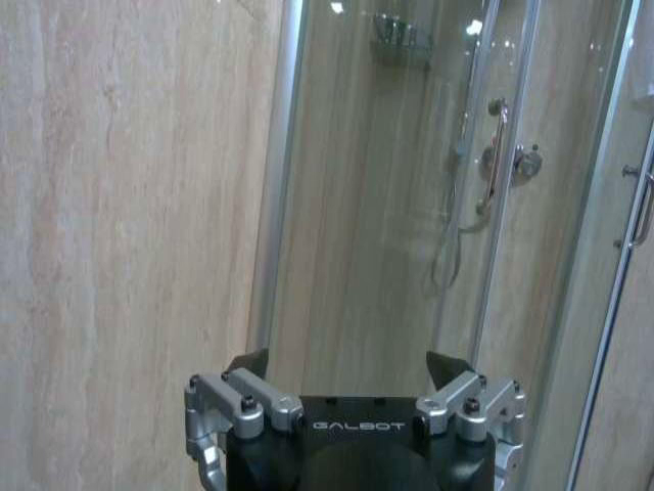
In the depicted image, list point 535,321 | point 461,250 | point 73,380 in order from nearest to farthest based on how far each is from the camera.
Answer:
point 73,380, point 461,250, point 535,321

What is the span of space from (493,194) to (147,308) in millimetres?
591

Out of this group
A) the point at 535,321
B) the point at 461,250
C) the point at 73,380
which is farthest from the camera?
the point at 535,321

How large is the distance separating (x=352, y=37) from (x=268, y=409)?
2.267ft

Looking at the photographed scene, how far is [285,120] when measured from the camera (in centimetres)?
69.5

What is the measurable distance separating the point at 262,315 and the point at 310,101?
356 mm

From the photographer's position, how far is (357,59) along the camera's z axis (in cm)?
70.4

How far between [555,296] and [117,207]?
2.894 ft

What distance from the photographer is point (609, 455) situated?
1216mm

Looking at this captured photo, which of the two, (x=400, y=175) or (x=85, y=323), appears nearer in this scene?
(x=85, y=323)

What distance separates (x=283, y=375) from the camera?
0.759 m

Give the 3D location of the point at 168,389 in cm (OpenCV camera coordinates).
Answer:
(-26.8, 17.0, 54.1)

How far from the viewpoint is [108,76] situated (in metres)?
0.375

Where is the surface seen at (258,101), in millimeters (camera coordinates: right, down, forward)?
(-141, -212, 636)

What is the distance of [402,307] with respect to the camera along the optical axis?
2.251 ft

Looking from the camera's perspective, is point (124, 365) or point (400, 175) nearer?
point (124, 365)

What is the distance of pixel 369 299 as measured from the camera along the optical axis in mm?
711

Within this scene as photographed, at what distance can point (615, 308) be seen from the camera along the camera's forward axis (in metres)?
0.885

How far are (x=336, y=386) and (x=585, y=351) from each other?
666 millimetres

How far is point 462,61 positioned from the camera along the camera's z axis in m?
0.615

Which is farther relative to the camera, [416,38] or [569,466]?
[569,466]

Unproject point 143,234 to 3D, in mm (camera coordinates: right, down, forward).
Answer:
(-257, -15, 452)

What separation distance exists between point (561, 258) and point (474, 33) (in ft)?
1.465
